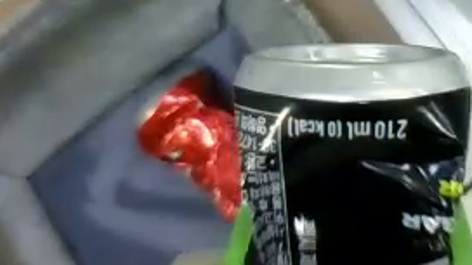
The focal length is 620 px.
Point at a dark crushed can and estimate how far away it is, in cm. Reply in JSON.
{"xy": [351, 130], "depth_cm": 12.7}
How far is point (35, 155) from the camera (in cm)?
31.4
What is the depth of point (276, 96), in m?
0.129
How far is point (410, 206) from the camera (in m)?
0.130
